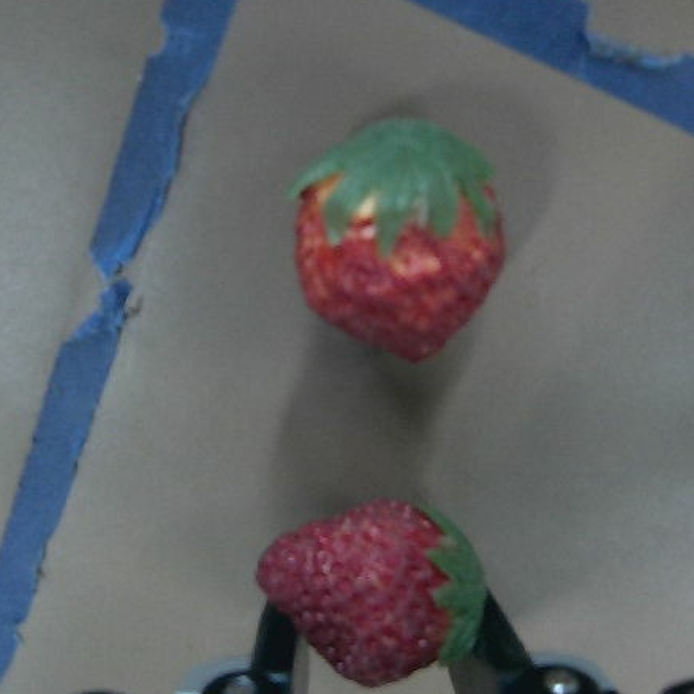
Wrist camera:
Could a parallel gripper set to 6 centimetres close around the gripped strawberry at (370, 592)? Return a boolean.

true

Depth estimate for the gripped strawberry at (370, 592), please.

The camera sees the gripped strawberry at (370, 592) at a depth of 0.120 metres.

